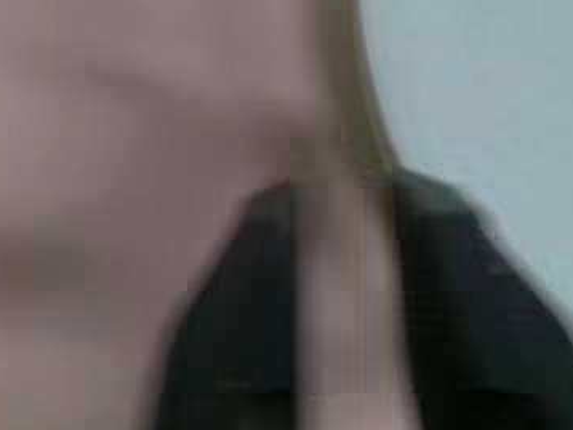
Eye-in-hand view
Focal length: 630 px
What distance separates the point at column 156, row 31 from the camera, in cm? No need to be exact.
I'd say 13 cm.
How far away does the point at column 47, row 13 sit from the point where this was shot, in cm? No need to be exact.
Roughly 12 cm.
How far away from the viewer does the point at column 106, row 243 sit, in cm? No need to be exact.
That's 11 cm.
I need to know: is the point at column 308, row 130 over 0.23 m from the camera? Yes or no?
No.
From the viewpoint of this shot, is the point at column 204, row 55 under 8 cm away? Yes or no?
No.
